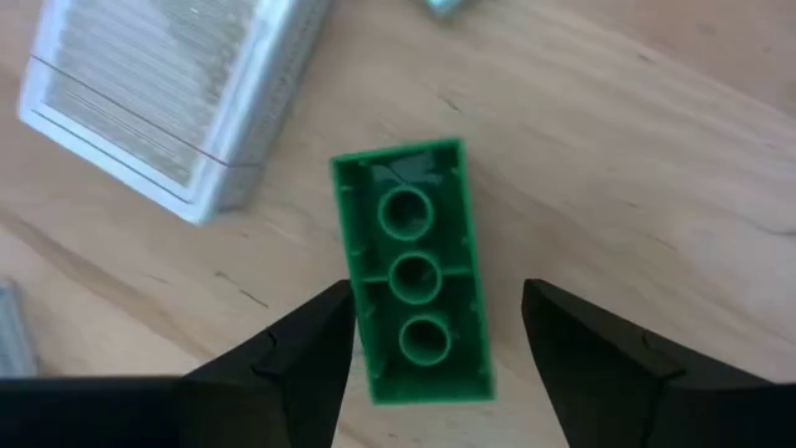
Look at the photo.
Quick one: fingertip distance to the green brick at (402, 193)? 3.0 cm.
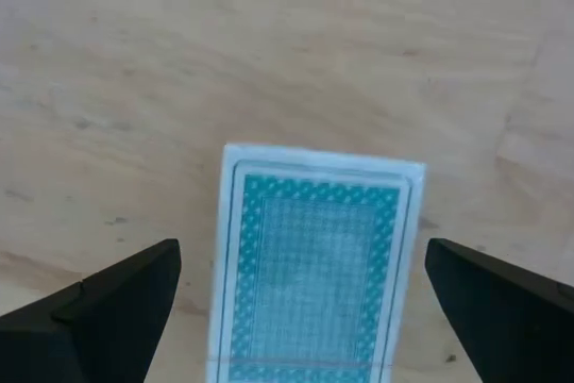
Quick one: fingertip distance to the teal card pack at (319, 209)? 1.7 cm.
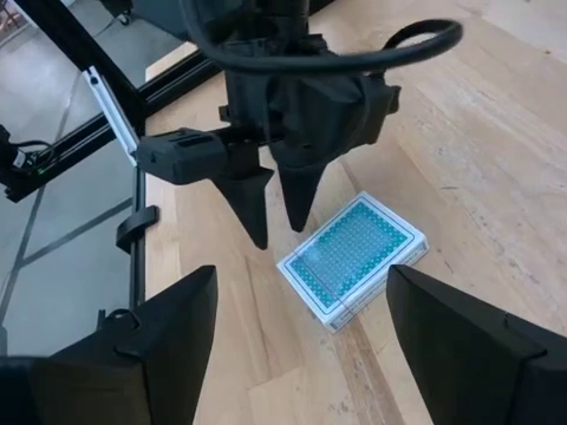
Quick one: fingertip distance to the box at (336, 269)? 16.9 cm.
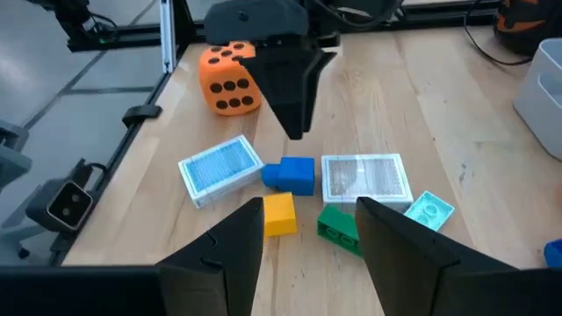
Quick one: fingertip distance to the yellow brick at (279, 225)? 17.8 cm.
